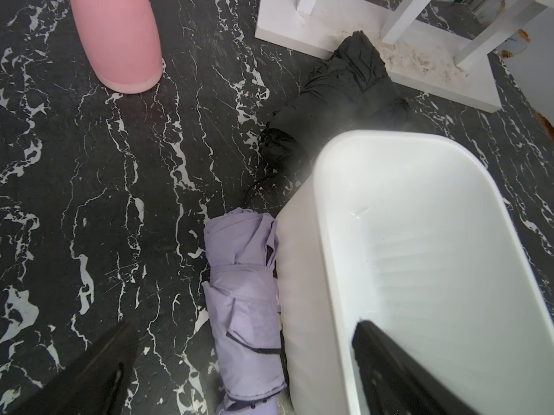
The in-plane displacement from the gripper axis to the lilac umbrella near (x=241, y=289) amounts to 0.5 cm left and 6.4 cm down.
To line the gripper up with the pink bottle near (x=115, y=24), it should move 12.4 cm left and 12.8 cm up.
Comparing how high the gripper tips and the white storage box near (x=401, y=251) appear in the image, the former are lower.
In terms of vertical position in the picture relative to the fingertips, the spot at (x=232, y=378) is further down.
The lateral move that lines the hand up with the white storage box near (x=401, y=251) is 17.0 cm right.
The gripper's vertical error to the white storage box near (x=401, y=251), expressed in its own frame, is 7.5 cm down.
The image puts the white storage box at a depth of 25.7 cm.
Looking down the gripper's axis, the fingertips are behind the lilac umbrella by 8.3 cm.
